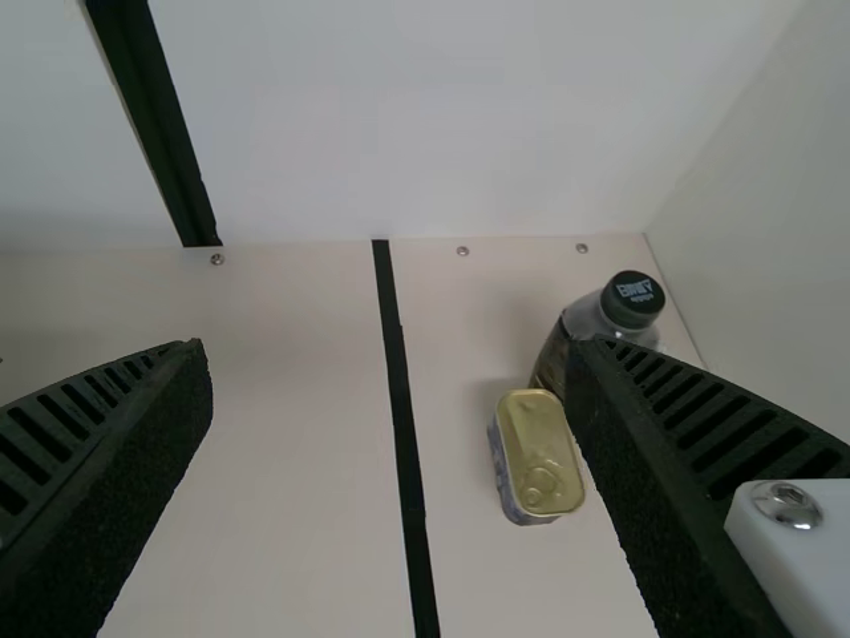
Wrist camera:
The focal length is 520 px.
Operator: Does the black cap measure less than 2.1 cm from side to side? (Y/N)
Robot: N
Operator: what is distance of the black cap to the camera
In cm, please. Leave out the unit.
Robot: 35.0
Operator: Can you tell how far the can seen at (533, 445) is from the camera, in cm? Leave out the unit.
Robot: 40.9
